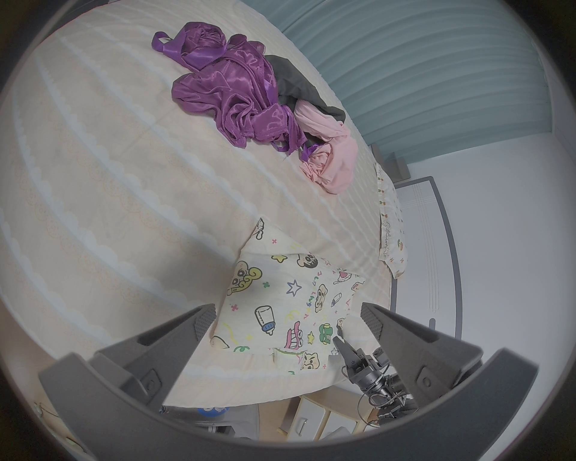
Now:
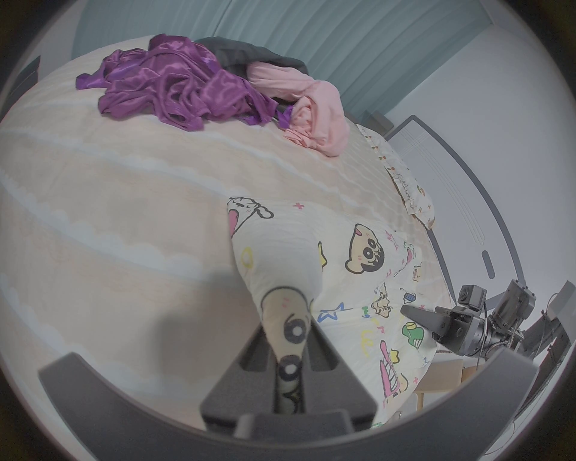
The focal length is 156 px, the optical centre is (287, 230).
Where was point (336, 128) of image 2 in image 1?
[341, 176]
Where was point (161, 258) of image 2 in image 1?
[198, 233]
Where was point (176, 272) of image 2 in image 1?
[203, 243]
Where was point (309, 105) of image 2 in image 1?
[329, 152]
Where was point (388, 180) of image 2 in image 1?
[375, 225]
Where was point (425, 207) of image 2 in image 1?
[397, 259]
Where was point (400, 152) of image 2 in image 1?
[402, 203]
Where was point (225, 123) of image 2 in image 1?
[262, 145]
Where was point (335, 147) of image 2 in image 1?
[335, 189]
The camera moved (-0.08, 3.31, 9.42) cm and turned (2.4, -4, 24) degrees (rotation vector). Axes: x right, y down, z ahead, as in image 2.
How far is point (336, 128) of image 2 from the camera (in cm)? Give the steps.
In image 1: (341, 176)
Lens distortion: too large to triangulate
Depth by eye ≈ 26.0 cm
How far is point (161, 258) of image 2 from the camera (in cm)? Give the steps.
In image 1: (198, 233)
Lens distortion: too large to triangulate
Depth by eye ≈ 8.5 cm
